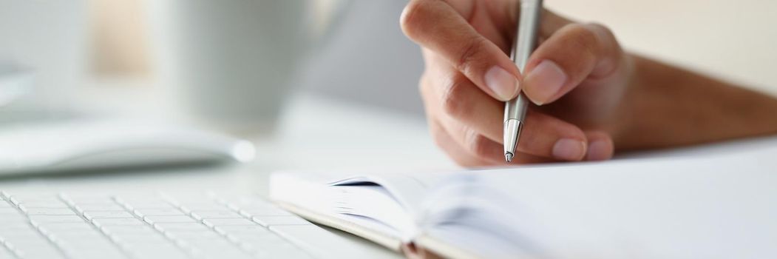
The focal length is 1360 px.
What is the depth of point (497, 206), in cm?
33.8
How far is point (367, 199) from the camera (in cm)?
37.1
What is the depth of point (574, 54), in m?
0.434
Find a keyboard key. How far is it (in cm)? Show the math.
Pixel: (55, 219)
Opposite edges: (29, 220), (83, 218)
Size in the image = sqrt((83 - 29)^2 + (220 - 218)^2) = 54 px
Real size: about 1.5 cm
Depth = focal length * real size / size in the image = 1360 * 1.5 / 54 = 37.8 cm
